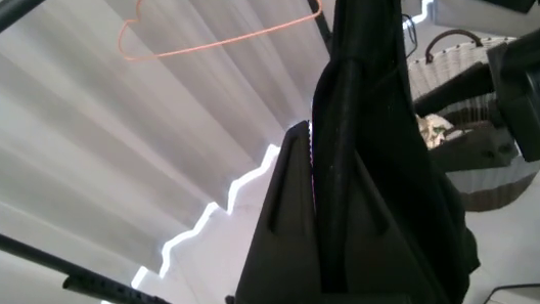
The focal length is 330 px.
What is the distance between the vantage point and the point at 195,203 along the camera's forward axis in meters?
1.450

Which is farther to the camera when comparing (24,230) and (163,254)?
(163,254)

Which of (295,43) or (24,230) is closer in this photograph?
(24,230)

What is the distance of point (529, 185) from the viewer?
965mm

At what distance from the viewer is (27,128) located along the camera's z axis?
960 millimetres

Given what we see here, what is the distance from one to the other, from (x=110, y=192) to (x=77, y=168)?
155 millimetres

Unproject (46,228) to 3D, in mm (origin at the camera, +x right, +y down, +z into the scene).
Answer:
(-731, 251, 1121)

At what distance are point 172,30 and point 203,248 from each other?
35.06 inches

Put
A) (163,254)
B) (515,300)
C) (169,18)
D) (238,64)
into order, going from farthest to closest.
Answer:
1. (163,254)
2. (238,64)
3. (169,18)
4. (515,300)

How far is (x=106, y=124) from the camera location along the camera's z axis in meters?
1.084

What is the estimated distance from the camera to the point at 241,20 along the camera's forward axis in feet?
3.875

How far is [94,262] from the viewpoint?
4.229 ft

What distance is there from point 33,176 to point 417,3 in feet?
5.683

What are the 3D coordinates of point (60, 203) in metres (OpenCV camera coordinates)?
(-0.685, 0.167, 1.118)

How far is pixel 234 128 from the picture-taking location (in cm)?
137.8

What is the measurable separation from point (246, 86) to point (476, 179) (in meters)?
0.853

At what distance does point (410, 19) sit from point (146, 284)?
68.70 inches

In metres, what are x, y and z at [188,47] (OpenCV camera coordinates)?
(-0.274, -0.351, 1.119)

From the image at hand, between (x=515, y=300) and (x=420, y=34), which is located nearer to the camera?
(x=515, y=300)

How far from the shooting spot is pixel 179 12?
41.25 inches

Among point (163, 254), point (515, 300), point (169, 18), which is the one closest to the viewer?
point (515, 300)

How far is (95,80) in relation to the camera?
1000mm

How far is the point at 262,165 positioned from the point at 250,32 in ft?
1.968
